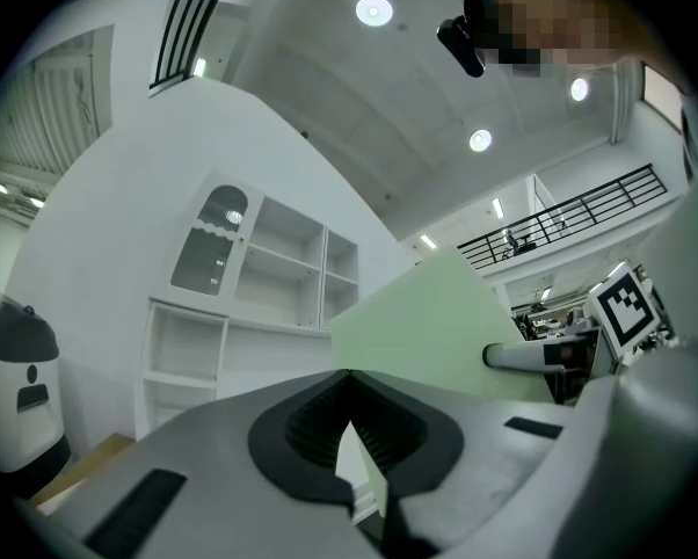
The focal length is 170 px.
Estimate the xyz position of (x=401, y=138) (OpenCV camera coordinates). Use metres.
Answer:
(1.415, -3.832, 3.923)

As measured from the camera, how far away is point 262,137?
126.9 centimetres

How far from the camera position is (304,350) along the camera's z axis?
3.184 feet

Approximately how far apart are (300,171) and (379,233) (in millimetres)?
1101

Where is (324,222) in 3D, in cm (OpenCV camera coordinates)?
(-21.2, -49.0, 144.6)

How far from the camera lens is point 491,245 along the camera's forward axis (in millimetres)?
4399

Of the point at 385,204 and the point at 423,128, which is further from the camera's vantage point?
the point at 385,204

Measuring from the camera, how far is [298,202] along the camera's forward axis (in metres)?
1.321

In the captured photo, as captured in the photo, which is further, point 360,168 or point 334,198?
point 360,168

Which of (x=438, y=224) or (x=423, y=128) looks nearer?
(x=423, y=128)

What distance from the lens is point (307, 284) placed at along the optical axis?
3.259 ft

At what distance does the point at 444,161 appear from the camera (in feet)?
14.397

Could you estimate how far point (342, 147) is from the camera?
4.118m

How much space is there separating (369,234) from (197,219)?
5.138ft

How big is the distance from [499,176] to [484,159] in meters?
0.707

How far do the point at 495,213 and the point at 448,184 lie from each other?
205.9cm

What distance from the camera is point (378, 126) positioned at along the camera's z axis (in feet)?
12.058

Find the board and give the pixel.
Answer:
(433,326)
